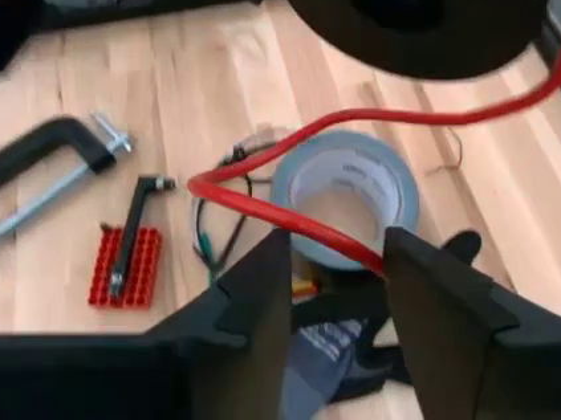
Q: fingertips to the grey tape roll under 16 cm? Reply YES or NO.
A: NO
